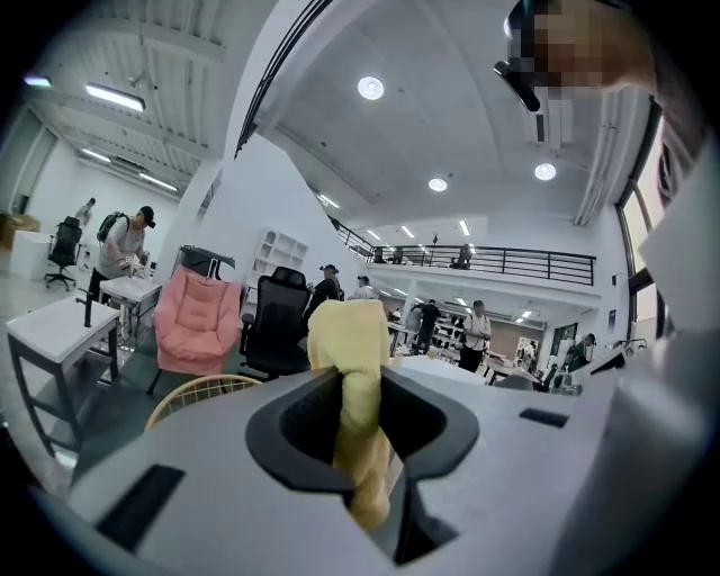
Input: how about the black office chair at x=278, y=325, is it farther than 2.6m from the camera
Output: no
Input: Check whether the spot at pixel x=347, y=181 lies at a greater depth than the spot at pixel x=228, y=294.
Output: yes
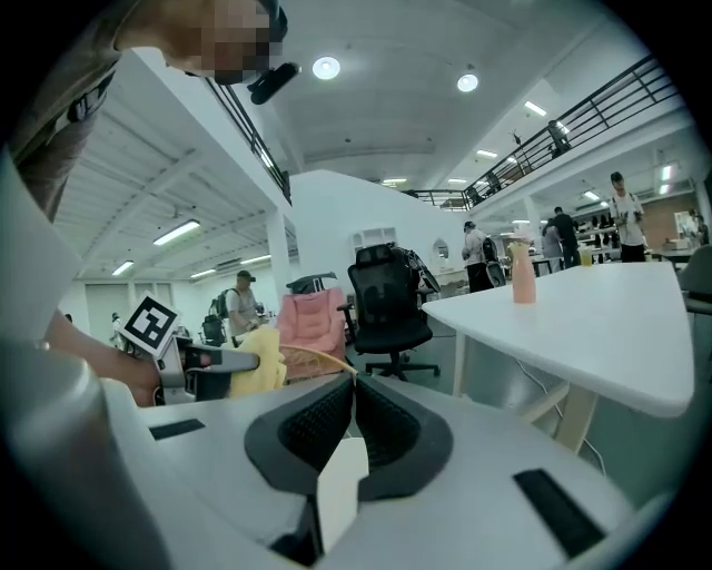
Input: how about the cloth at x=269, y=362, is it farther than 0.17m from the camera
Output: yes
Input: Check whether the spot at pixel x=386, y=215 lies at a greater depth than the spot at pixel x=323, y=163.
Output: no
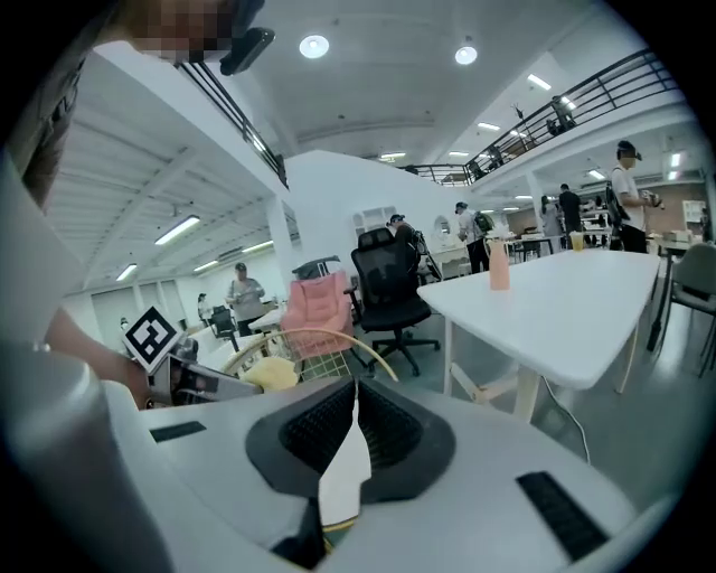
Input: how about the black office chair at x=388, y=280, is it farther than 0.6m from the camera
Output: yes
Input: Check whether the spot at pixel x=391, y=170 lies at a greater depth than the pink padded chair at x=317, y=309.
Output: yes
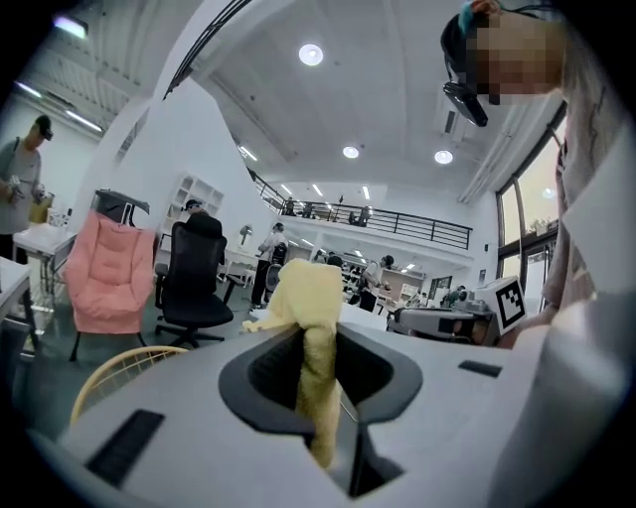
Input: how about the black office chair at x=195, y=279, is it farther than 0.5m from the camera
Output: yes
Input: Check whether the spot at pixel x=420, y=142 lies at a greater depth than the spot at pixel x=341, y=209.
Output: no
